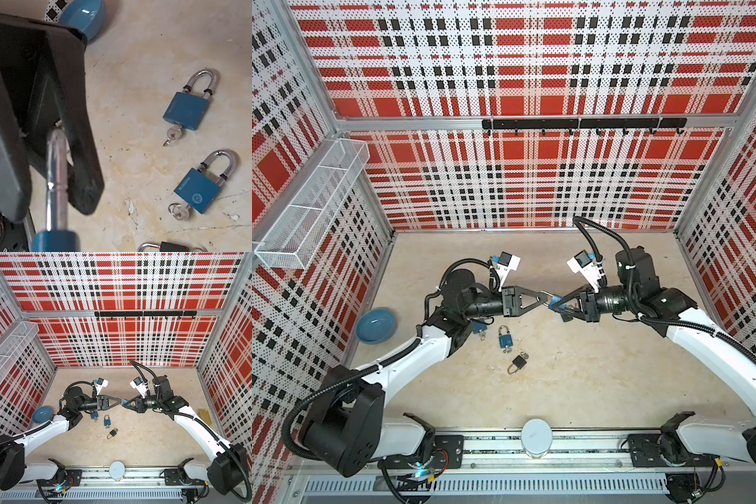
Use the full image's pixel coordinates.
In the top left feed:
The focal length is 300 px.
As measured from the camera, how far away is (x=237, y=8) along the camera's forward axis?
0.467 m

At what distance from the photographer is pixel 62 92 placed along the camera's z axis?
0.401 ft

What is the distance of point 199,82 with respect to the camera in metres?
0.442

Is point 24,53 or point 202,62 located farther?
point 202,62

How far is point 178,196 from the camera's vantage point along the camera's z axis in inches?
15.17

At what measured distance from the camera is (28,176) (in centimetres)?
9.2

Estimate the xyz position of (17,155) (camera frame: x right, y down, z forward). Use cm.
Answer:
(-3.5, 0.9, 9.2)

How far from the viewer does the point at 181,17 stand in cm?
51.3

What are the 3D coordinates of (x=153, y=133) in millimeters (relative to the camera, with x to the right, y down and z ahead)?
(33, 10, 440)

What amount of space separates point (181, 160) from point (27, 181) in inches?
12.89

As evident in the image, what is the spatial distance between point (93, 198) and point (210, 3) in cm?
45.5

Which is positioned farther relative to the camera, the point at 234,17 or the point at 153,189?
the point at 234,17

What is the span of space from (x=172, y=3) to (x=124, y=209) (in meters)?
0.331

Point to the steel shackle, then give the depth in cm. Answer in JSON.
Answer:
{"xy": [56, 162], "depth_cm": 8.7}

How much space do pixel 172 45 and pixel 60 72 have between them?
1.288 feet

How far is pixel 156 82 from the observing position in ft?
1.576

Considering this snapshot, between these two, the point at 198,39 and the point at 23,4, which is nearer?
the point at 23,4

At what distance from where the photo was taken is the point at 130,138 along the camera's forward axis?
45.7 centimetres
